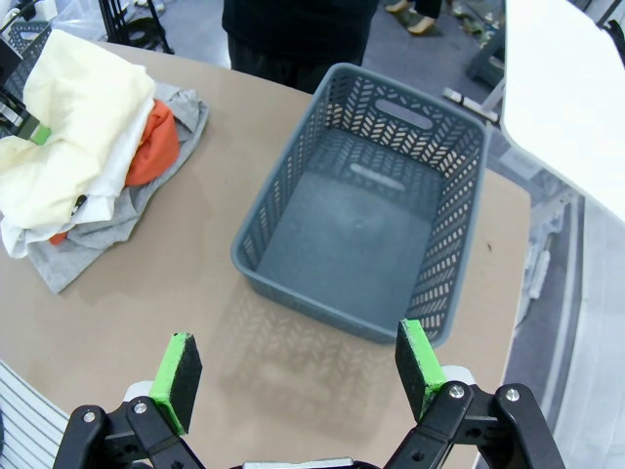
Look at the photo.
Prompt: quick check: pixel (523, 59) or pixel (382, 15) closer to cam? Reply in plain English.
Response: Between pixel (523, 59) and pixel (382, 15), the one closer to the camera is pixel (523, 59).

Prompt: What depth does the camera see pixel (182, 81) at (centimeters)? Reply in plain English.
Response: In this image, the depth of pixel (182, 81) is roughly 53.9 centimetres.

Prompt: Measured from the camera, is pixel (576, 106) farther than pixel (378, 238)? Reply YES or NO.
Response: YES

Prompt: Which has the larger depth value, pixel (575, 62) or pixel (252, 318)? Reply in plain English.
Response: For pixel (575, 62) versus pixel (252, 318), the deeper object is pixel (575, 62).

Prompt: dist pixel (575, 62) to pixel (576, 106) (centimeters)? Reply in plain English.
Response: The segment joining pixel (575, 62) and pixel (576, 106) has a length of 27.4 centimetres.

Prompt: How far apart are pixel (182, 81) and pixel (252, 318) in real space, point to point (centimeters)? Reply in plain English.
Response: Pixel (182, 81) and pixel (252, 318) sit about 41.5 centimetres from each other.

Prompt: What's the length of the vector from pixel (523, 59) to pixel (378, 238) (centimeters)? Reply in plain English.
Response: Pixel (378, 238) lies at a distance from pixel (523, 59) of about 69.2 centimetres.

